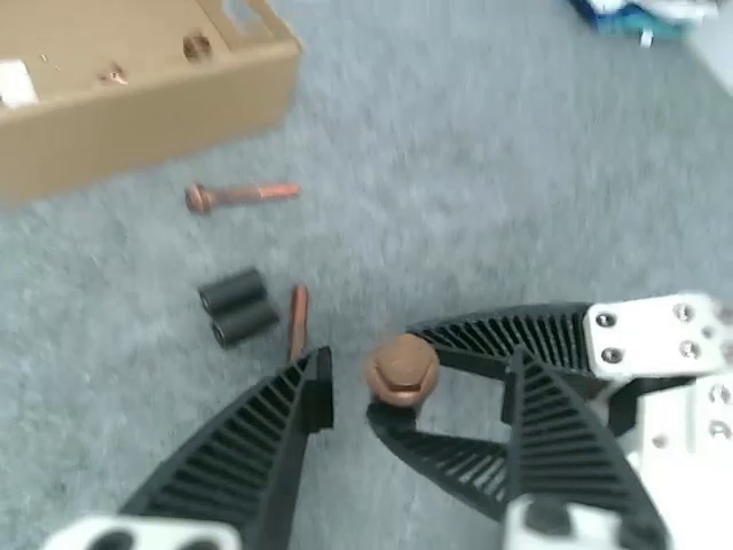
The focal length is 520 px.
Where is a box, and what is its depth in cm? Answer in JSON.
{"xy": [93, 126], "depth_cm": 28.2}
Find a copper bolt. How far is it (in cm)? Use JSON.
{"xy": [202, 199], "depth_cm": 31.7}
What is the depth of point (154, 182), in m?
0.33
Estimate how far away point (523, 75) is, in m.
0.50
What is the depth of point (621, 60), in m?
0.56
